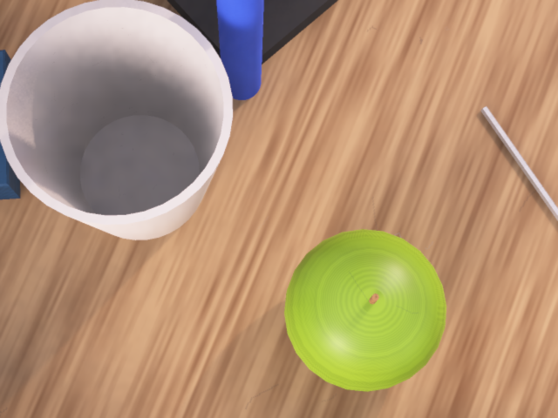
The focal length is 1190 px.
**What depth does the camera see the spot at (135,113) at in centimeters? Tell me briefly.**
About 48.9 cm from the camera.

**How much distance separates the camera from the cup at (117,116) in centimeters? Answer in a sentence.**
The camera is 48.7 cm from the cup at (117,116).

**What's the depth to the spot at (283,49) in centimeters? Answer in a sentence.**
It's roughly 50.2 cm from the lens.

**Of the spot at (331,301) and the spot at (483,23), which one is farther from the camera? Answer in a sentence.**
The spot at (483,23) is the more distant one.

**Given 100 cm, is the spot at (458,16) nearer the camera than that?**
yes

